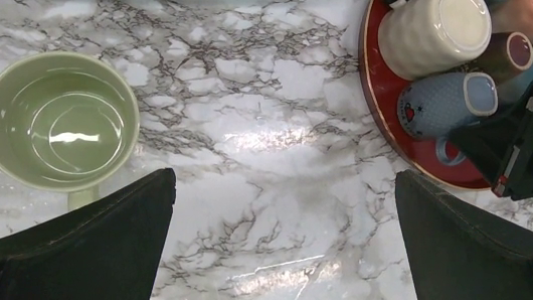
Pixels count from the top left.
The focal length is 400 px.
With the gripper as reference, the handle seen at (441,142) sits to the right.
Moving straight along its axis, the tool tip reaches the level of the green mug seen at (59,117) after 12.5 centimetres.
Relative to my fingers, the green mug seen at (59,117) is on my left.
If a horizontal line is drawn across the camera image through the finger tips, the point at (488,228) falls below it.
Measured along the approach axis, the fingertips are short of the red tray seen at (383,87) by 24.0 centimetres.
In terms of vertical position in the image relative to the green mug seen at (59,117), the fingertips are further down.
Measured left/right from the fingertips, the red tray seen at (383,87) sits 10.0 centimetres to the right.
